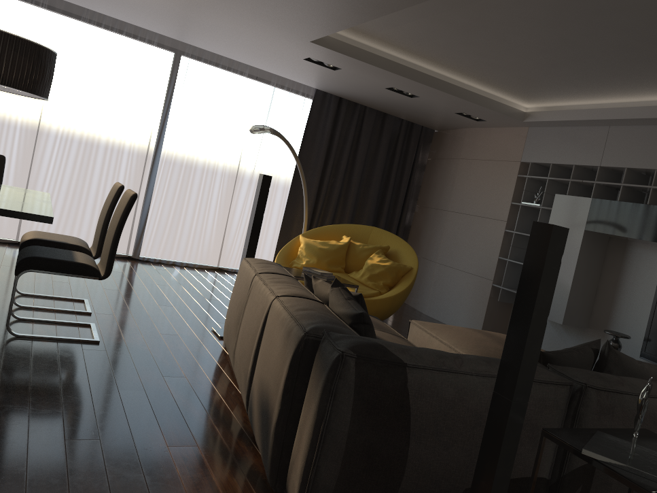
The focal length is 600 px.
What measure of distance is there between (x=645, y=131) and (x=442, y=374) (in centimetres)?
414

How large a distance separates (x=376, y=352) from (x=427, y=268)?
232 inches

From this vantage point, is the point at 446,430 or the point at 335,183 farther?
the point at 335,183

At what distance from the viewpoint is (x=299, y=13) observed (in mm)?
4513

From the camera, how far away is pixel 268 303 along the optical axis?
10.2ft

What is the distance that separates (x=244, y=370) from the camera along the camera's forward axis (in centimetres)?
323

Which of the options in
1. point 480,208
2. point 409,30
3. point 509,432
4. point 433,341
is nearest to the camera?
point 509,432

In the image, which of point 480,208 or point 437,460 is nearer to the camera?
point 437,460

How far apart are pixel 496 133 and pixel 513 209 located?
103cm

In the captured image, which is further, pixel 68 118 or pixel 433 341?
pixel 68 118

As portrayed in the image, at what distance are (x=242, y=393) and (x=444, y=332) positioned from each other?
70.3 inches

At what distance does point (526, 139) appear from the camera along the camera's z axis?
6584 mm

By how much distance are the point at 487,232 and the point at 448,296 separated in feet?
3.24

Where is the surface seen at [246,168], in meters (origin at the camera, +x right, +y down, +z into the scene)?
(-1.03, -1.00, 7.76)

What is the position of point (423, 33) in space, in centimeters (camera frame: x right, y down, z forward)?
(78, -174, 482)

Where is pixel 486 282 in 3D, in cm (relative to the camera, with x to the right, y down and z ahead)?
(184, 42, 680)

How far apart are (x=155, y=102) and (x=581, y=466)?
609 centimetres

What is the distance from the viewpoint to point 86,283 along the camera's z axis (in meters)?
5.52

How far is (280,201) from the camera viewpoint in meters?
7.99

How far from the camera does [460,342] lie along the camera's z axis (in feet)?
13.8

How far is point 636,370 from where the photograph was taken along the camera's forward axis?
282 centimetres

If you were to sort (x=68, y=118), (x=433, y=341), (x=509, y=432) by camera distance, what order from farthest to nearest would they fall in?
(x=68, y=118), (x=433, y=341), (x=509, y=432)

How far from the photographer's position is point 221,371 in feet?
12.6
